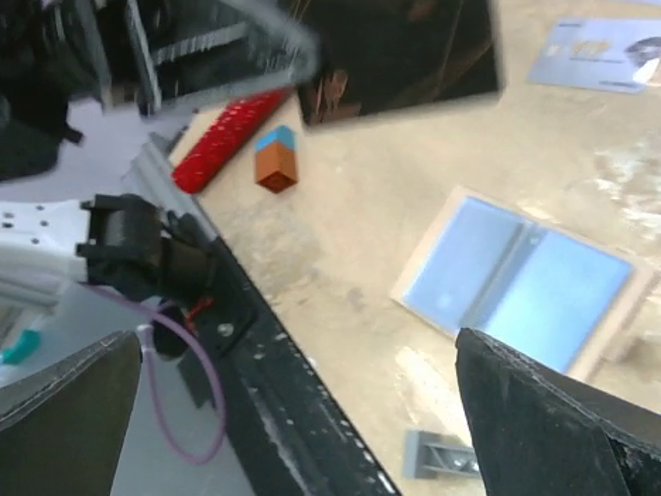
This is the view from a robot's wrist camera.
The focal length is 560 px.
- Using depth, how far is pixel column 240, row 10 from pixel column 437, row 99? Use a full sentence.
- The distance of pixel column 240, row 10 from pixel column 437, row 99 is about 8.4 cm.
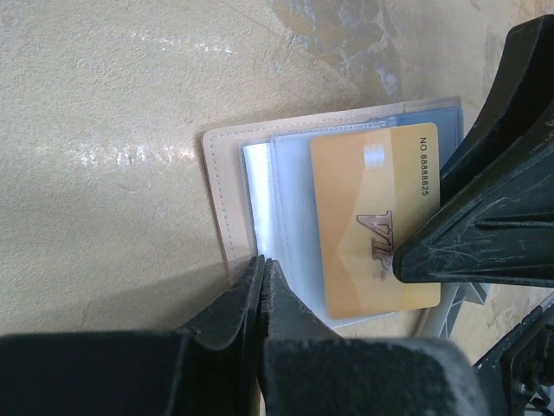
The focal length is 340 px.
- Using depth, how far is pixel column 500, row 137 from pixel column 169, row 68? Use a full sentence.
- The distance of pixel column 500, row 137 from pixel column 169, row 68 is about 13.9 cm.
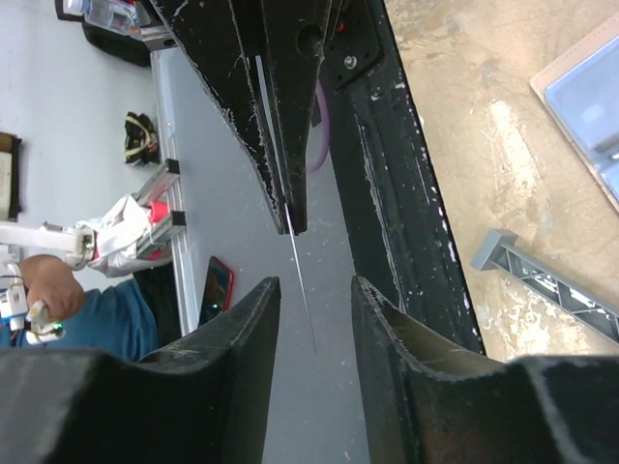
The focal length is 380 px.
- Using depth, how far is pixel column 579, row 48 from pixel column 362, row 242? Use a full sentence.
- The distance of pixel column 579, row 48 from pixel column 362, row 242 is about 23.4 cm.
